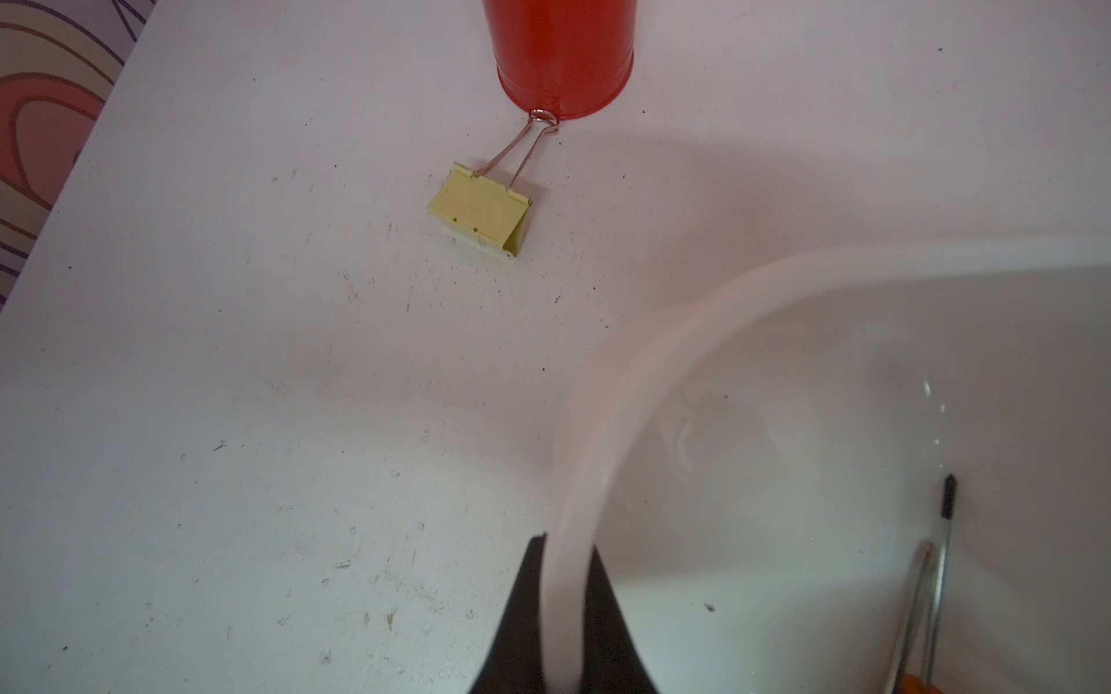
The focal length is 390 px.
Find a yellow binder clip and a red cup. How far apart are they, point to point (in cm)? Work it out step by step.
Yellow binder clip: at (480, 206), depth ≈ 21.4 cm
Red cup: at (561, 41), depth ≈ 21.0 cm
Gap across the image ≈ 9.4 cm
Depth gap = 21.4 - 21.0 = 0.4 cm
Straight-line distance = sqrt(gap across the image^2 + depth gap^2) = sqrt(9.4^2 + 0.4^2) = 9.4 cm
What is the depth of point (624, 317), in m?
0.216
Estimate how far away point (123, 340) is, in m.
0.239
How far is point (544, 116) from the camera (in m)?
0.250
